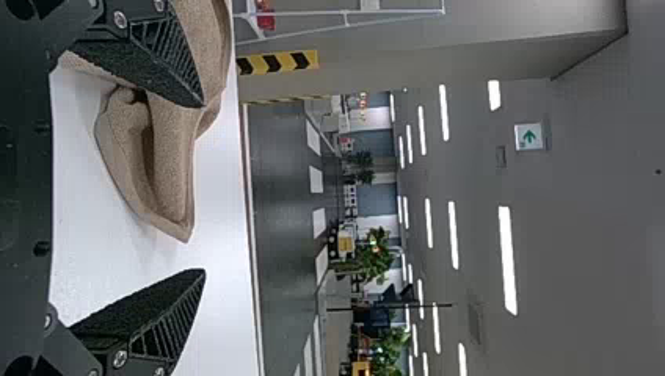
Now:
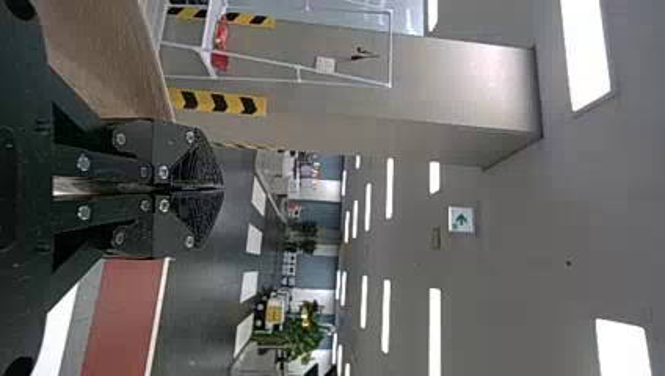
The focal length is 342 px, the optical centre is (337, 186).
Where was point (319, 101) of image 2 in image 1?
[369, 41]
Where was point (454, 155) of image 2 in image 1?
[517, 70]
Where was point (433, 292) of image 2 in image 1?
[502, 210]
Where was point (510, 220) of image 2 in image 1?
[586, 131]
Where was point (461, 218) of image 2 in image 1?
[529, 135]
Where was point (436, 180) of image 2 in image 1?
[496, 97]
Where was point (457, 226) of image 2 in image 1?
[525, 144]
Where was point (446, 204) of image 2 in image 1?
[511, 123]
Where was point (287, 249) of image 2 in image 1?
[346, 182]
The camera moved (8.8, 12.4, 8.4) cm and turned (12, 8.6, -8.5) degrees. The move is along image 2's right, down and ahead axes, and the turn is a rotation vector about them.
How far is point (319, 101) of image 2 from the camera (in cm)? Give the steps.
Same point in image 1: (369, 41)
Lens distortion: small
With the camera's turn undone = (369, 41) rotated by (-12, -8.6, 8.5) degrees = (332, 122)
Parallax in y = 122 − 101 = 21 px
Pixels from centre = 122 − 186 = -64 px
Depth = (focal length × move down − pixels from centre × move ahead) ÷ parallax = (342 × 12.4 − (-64) × 8.4) ÷ 21 = (4240.8 − (-537.6)) ÷ 21 = 4778.4 ÷ 21 = 227.5 cm
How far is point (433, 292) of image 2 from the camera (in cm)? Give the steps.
Same point in image 1: (502, 210)
Lens distortion: small
With the camera's turn undone = (502, 210) rotated by (-12, -8.6, 8.5) degrees = (438, 301)
Parallax in y = 301 − 292 = 9 px, too small to triangulate
Depth by eye ≈ 402.6 cm
